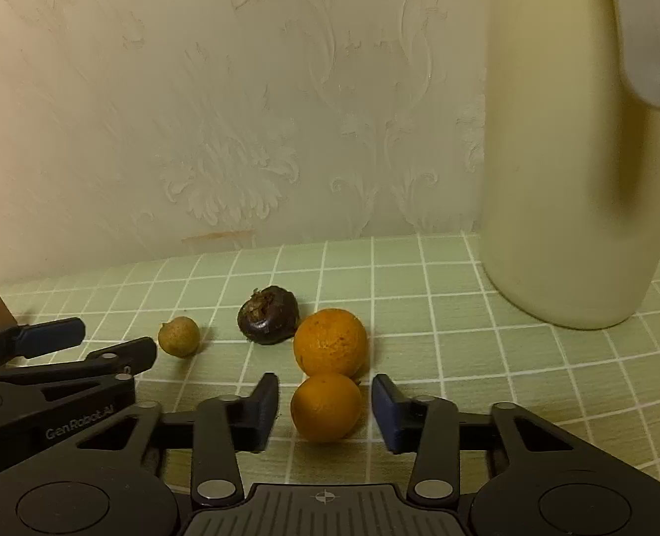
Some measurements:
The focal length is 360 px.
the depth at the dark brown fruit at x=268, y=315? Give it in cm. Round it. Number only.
22
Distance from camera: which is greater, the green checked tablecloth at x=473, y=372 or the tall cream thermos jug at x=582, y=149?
green checked tablecloth
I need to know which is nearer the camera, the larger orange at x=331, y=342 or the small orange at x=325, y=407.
small orange
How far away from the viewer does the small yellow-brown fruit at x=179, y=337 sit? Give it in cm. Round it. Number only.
21
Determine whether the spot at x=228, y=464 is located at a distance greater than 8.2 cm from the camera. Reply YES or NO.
NO
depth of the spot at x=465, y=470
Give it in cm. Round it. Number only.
13
